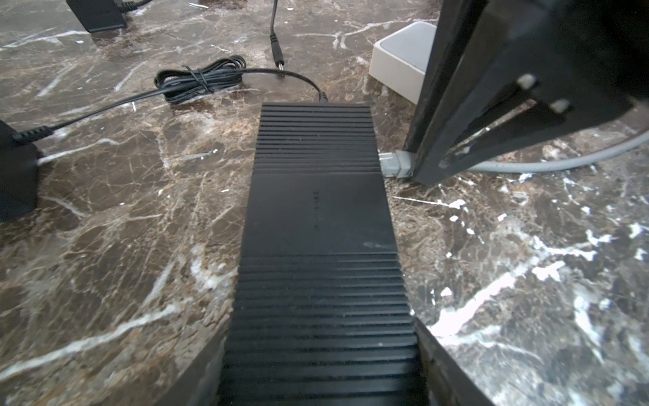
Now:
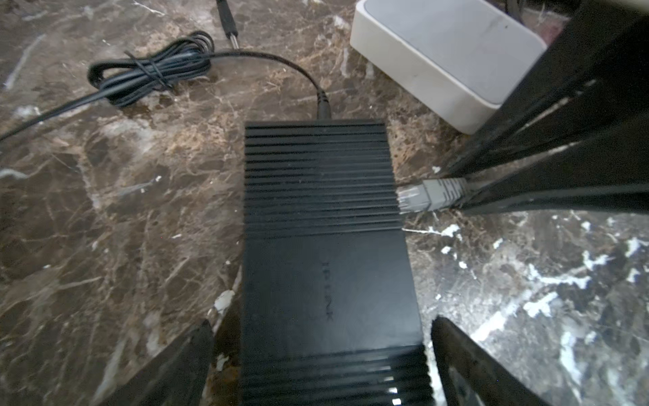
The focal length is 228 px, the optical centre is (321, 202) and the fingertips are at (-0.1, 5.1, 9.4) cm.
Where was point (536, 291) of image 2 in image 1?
[543, 259]
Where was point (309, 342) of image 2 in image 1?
[298, 245]
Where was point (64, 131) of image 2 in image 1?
[150, 117]
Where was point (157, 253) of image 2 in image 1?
[207, 201]
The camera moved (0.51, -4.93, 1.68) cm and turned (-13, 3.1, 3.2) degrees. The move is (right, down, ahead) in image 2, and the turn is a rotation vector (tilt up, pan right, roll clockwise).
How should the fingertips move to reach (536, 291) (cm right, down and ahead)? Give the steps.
Match in image 1: (543, 259)
Lens distortion: small
Corrected for the turn = (543, 259) rotated by (13, -3.1, -3.2) degrees = (517, 194)
Parallax in y = 194 − 291 = -97 px
Pixels from centre = 194 − 202 = -8 px
Depth = (focal length × move down − pixels from centre × move ahead) ÷ parallax = (228 × (-4.93) − (-8) × 1.68) ÷ (-97) = (-1124.04 − (-13.44)) ÷ (-97) = -1110.6 ÷ (-97) = 11.4 cm
Right of the camera ≈ 10.8 cm
Down from the camera ≈ 4.2 cm
Offset = (right, down, depth) − fingertips = (10.8, 4.2, 11.4) − (-0.1, 5.1, 9.4) = (10.9, -0.9, 2.0) cm
Is that point where the fingertips would close? no
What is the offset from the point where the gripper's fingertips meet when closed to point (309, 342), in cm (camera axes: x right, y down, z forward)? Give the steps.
Match in image 1: (298, 245)
Lens distortion: small
Corrected for the turn = (298, 245) rotated by (13, -3.1, -3.2) degrees = (287, 194)
Parallax in y = 194 − 342 = -148 px
Pixels from centre = 194 − 202 = -8 px
Depth = (focal length × move down − pixels from centre × move ahead) ÷ parallax = (228 × (-4.93) − (-8) × 1.68) ÷ (-148) = (-1124.04 − (-13.44)) ÷ (-148) = -1110.6 ÷ (-148) = 7.5 cm
Right of the camera ≈ -0.4 cm
Down from the camera ≈ 4.3 cm
Offset = (right, down, depth) − fingertips = (-0.4, 4.3, 7.5) − (-0.1, 5.1, 9.4) = (-0.3, -0.8, -1.9) cm
Is that point where the fingertips would close? maybe
